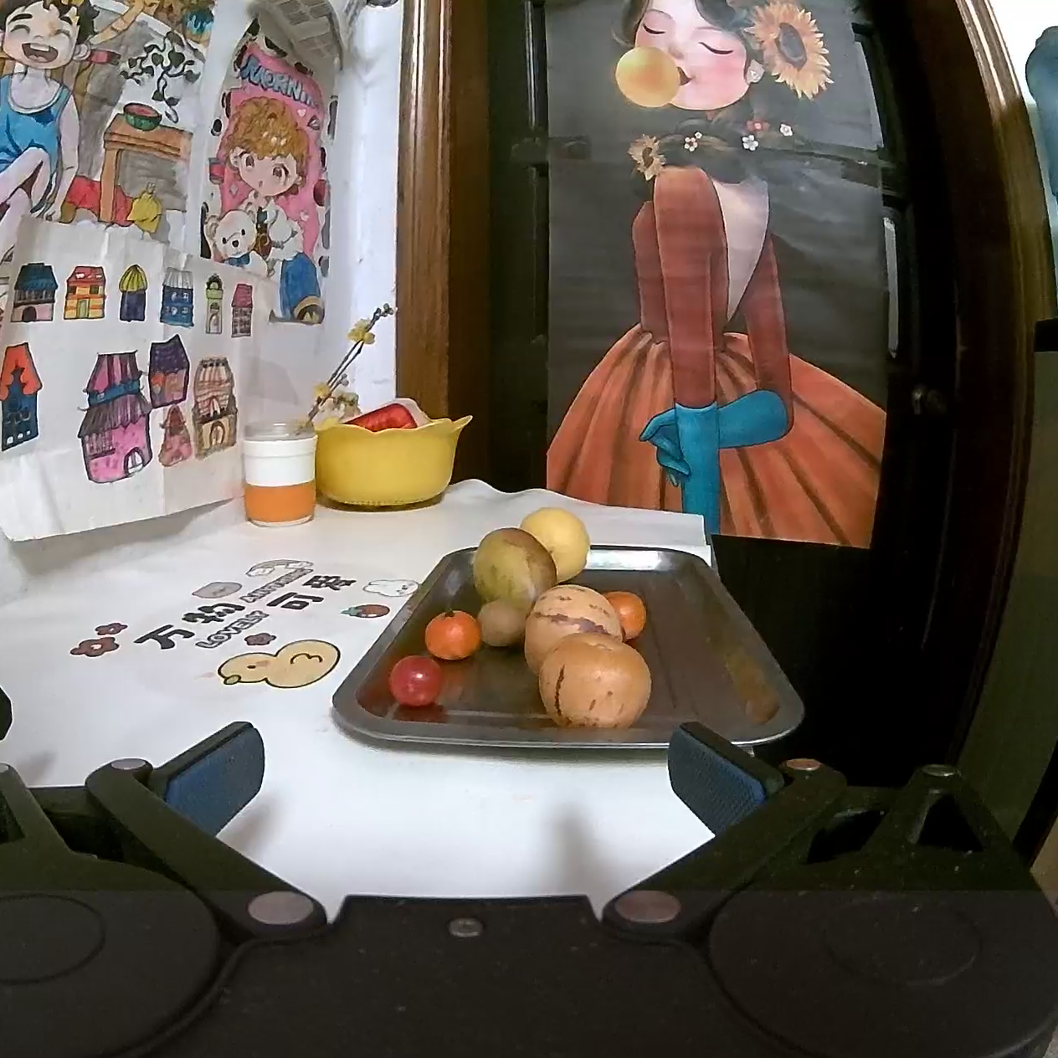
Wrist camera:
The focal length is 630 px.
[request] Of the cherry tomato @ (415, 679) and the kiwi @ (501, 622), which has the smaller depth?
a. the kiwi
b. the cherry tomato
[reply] b
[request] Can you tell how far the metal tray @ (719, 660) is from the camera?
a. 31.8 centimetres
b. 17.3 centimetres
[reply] a
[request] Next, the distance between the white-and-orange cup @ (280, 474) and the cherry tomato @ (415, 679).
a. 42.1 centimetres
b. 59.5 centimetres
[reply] a
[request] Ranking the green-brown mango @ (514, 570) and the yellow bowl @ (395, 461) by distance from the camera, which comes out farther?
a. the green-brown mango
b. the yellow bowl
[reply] b
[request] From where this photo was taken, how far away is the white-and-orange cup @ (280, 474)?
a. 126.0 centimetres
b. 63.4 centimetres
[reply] b
